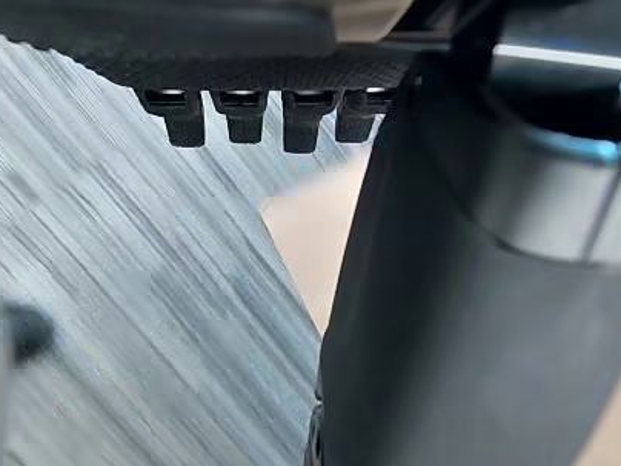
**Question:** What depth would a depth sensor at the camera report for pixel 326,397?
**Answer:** 3.1 in.

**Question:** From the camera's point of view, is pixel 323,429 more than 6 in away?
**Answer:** no

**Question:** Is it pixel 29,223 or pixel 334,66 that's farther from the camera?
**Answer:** Pixel 29,223 is farther.

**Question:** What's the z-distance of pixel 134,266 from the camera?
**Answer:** Roughly 23.8 in.

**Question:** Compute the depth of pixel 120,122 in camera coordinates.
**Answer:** Approximately 24.5 in.

